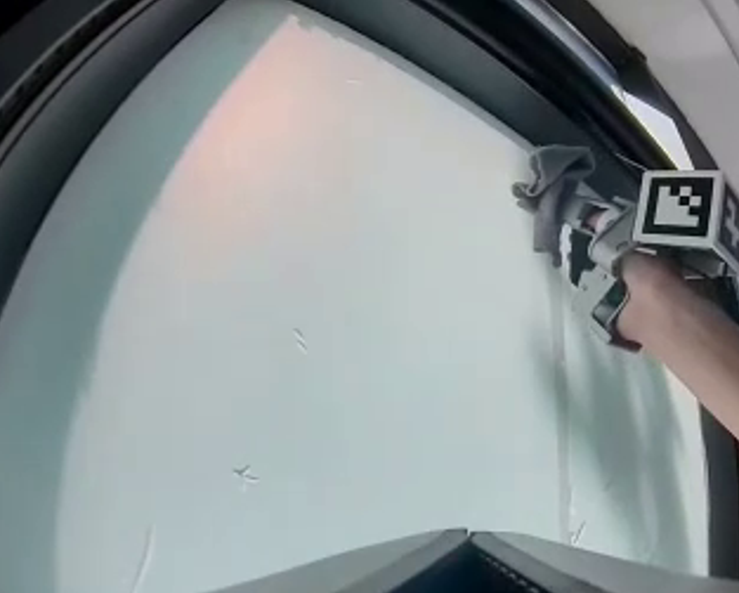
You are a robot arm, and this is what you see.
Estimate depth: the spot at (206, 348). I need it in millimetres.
about 201 mm
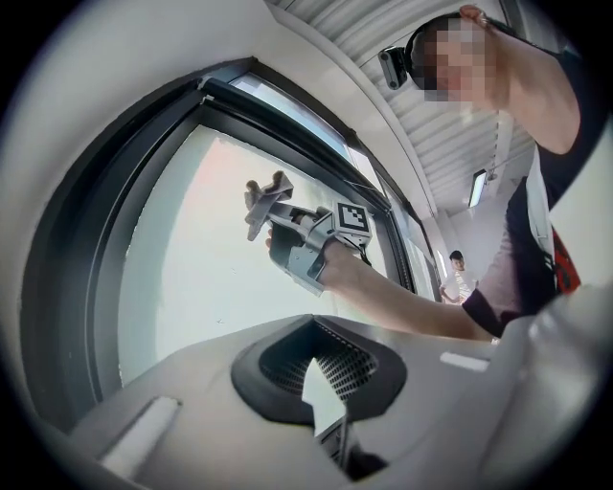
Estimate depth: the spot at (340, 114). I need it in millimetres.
about 921 mm
